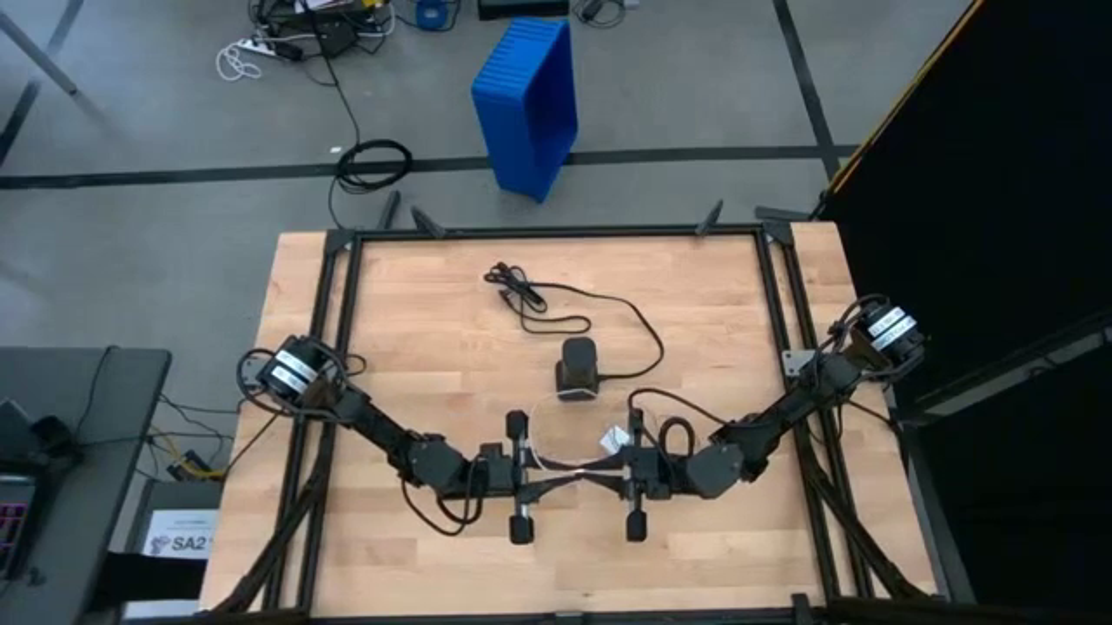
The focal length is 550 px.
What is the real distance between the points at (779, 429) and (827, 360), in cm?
12.0
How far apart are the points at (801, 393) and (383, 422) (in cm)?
55.1
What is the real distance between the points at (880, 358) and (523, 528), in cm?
51.8
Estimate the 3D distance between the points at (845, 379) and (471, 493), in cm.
52.3
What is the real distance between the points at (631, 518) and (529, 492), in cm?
14.6
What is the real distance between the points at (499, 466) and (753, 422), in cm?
35.3
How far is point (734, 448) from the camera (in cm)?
71.0
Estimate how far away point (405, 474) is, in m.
0.803
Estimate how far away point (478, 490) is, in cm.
79.1
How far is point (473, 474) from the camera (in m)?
0.801
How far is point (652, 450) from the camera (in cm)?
73.7
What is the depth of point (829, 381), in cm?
67.8
